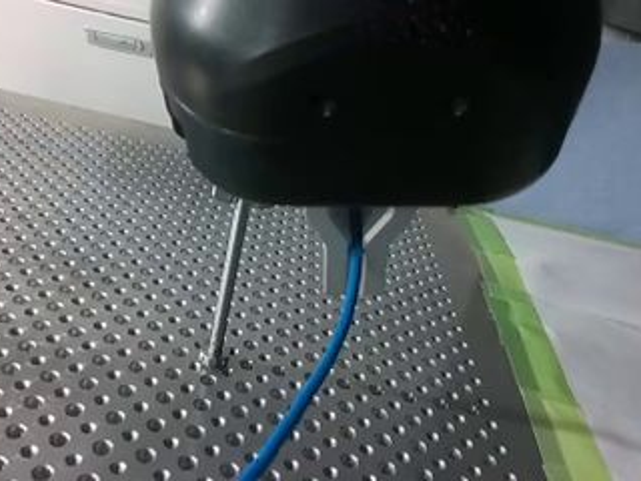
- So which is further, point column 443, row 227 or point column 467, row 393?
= point column 443, row 227
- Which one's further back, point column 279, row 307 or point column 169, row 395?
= point column 279, row 307
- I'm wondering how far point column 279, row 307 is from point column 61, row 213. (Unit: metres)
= 0.19
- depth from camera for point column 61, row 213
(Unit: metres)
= 0.47
